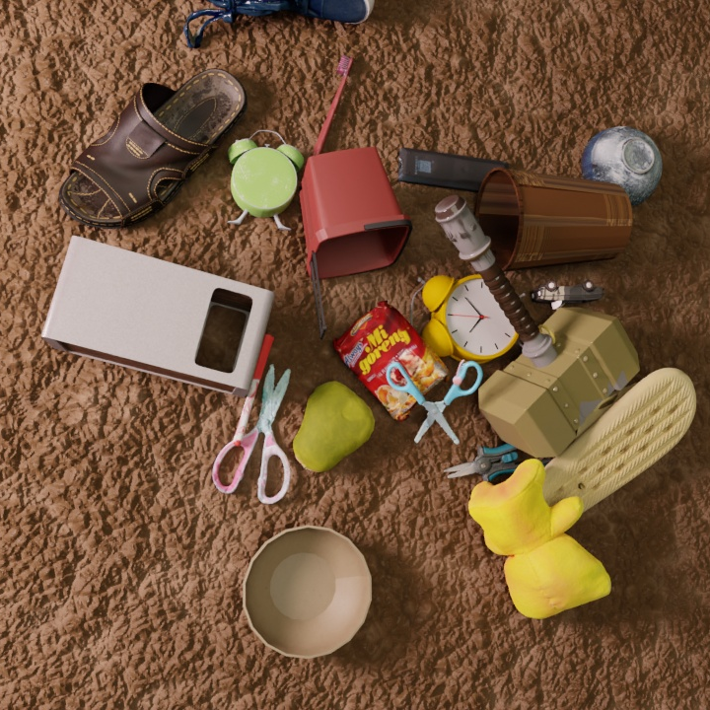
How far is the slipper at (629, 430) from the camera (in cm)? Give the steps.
Opposite edges: (550, 504), (690, 378)
Real size parallel to the image plane ≈ 24.4 cm
Apparent size = sqrt((690 - 550)^2 + (504 - 378)^2) = 188 px
Focal length ≈ 900 px
Distance = focal length * real size / apparent size = 900 * 24.4 / 188 = 116.8 cm
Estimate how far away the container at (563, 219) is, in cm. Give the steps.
Opposite edges: (474, 211), (631, 232)
Real size parallel to the image plane ≈ 20.5 cm
Apparent size = sqrt((631 - 474)^2 + (232 - 211)^2) = 158 px
Distance = focal length * real size / apparent size = 900 * 20.5 / 158 = 116.8 cm
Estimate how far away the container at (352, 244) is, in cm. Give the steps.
Opposite edges: (305, 168), (324, 331)
Real size parallel to the image plane ≈ 19.8 cm
Apparent size = sqrt((324 - 305)^2 + (331 - 168)^2) = 164 px
Distance = focal length * real size / apparent size = 900 * 19.8 / 164 = 108.7 cm
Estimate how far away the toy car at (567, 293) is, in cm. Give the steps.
Opposite edges: (530, 295), (603, 294)
Real size parallel to the image plane ≈ 9.7 cm
Apparent size = sqrt((603 - 530)^2 + (295 - 294)^2) = 73 px
Distance = focal length * real size / apparent size = 900 * 9.7 / 73 = 119.6 cm
